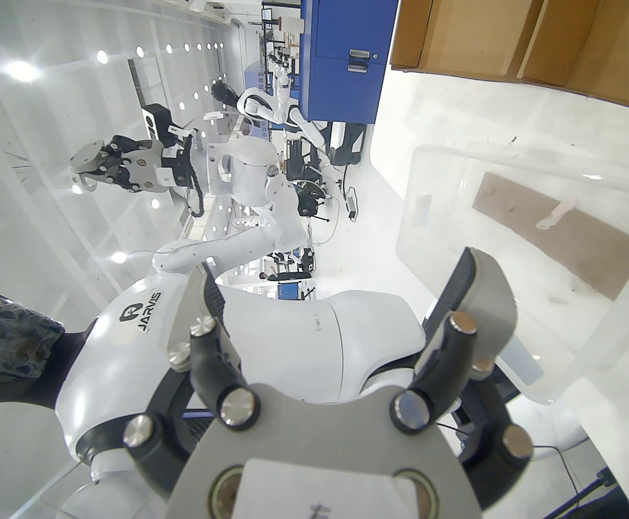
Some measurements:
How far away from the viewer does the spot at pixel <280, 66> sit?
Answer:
Approximately 178.4 cm
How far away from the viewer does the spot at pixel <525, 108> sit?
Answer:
Approximately 28.9 cm
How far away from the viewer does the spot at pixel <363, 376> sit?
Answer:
Approximately 43.9 cm
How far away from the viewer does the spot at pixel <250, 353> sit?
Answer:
Approximately 39.7 cm
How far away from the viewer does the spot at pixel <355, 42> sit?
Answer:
Approximately 112.5 cm
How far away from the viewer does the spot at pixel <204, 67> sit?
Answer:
Approximately 638.2 cm
